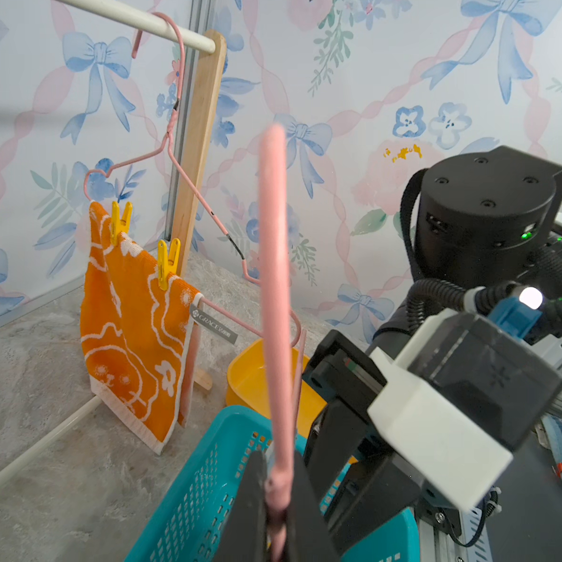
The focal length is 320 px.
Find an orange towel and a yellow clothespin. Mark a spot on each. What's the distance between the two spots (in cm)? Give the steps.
Orange towel: at (138, 331), depth ≈ 42.1 cm
Yellow clothespin: at (167, 257), depth ≈ 35.5 cm
Gap across the image ≈ 10.6 cm
Depth gap = 42.1 - 35.5 = 6.6 cm
Distance = sqrt(gap across the image^2 + depth gap^2) = sqrt(10.6^2 + 6.6^2) = 12.5 cm
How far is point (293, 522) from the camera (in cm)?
6.7
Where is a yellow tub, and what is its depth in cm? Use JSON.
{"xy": [249, 383], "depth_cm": 57.9}
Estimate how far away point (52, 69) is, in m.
0.477
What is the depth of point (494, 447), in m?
0.081
